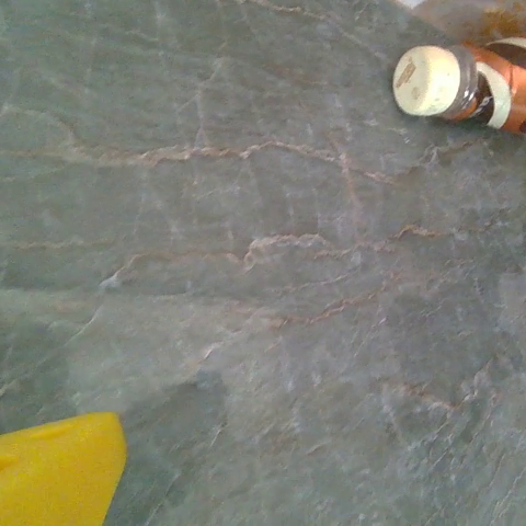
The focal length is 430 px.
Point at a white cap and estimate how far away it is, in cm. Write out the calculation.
Pixel: (426, 73)
Opposite edges: (393, 81), (459, 81)
Span in the image = 459 - 393 = 66 px
Real span ≈ 3.3 cm
Depth = focal length · real span / span in the image = 430 · 3.3 / 66 = 21.5 cm
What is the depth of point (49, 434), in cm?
8.0
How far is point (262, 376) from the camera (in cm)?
15.6
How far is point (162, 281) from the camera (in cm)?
14.2
